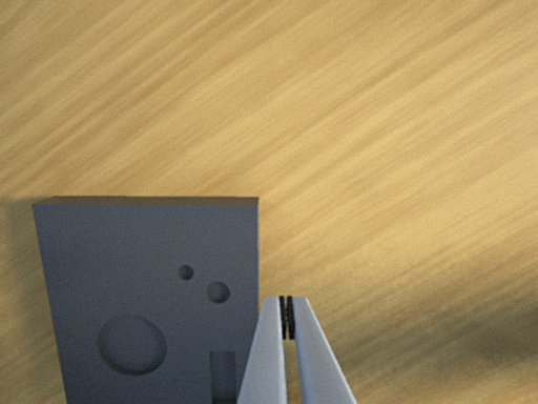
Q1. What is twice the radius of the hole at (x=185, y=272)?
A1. about 1.0 cm

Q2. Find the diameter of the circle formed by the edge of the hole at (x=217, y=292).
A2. about 1.6 cm

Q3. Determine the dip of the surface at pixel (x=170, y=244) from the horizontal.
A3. about 0°

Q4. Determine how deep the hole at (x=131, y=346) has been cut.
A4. about 0.5 cm

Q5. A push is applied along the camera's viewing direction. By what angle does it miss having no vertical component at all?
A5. about 76°

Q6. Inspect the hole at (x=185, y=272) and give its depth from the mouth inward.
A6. about 0.4 cm

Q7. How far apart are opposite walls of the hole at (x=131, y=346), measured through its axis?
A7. about 4.7 cm

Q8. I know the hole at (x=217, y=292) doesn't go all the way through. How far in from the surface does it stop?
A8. about 0.4 cm

